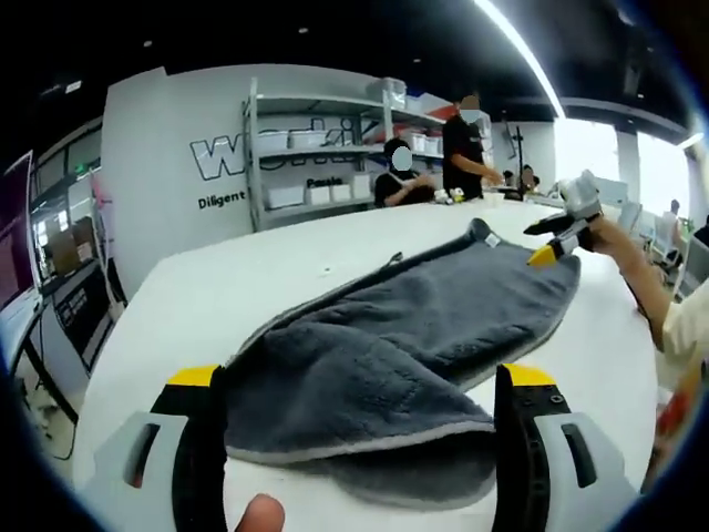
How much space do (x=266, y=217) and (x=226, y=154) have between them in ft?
3.07

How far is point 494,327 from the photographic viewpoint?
0.21 meters

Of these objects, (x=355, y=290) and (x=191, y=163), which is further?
(x=191, y=163)

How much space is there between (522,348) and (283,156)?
2.78m

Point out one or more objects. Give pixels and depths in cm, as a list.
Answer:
- grey towel [421,310]: 29.2 cm
- white table [277,266]: 50.2 cm

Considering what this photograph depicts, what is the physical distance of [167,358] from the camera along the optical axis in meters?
0.21

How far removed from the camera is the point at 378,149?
93.65 inches

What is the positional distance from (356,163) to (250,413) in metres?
3.21

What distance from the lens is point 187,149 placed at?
5.679 feet

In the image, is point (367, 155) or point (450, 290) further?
point (367, 155)

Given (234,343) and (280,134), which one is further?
(280,134)

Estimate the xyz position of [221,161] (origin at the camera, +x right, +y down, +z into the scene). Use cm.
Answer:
(-146.8, -111.9, 201.1)

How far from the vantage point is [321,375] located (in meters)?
0.16

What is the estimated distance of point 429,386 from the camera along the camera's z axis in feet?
0.45

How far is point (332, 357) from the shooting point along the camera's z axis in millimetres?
171

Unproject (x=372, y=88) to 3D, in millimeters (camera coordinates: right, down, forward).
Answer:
(183, -2349, 2449)

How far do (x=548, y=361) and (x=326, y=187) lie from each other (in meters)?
2.54

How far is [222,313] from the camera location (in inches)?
12.72
